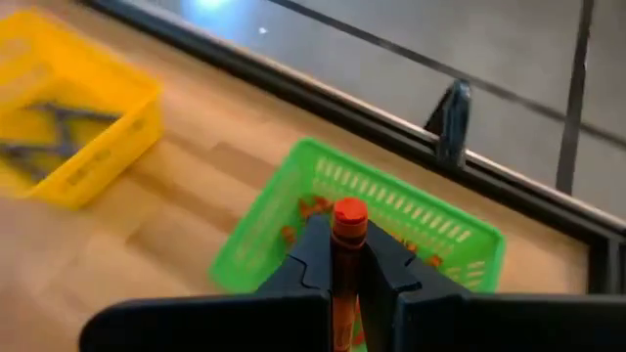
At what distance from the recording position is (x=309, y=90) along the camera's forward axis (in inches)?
12.18

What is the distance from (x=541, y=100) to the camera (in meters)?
1.45

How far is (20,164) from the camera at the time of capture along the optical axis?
0.25 meters

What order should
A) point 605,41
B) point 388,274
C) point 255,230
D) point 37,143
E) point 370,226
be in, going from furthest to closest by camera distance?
point 605,41 > point 37,143 > point 255,230 > point 370,226 > point 388,274

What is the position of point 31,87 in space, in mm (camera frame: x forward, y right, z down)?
(283, -259, -80)

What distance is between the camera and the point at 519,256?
259 mm

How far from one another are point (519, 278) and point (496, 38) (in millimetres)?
1808

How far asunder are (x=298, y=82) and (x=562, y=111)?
5.255 ft

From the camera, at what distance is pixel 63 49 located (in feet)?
0.89

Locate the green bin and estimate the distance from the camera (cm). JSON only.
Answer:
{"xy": [391, 210], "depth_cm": 23.3}

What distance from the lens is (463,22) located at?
5.603ft

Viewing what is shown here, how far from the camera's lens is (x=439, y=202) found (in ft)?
0.69

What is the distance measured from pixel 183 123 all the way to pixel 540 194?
325 millimetres

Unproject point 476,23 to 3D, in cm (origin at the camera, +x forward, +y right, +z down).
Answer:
(171.8, 86.1, -83.0)

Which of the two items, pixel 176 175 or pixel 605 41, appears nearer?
pixel 176 175

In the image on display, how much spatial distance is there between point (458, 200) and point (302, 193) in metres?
0.14

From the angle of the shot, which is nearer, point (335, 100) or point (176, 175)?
point (176, 175)

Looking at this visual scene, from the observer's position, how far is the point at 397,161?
0.29 meters

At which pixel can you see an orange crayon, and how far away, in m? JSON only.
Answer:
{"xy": [349, 230], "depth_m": 0.079}
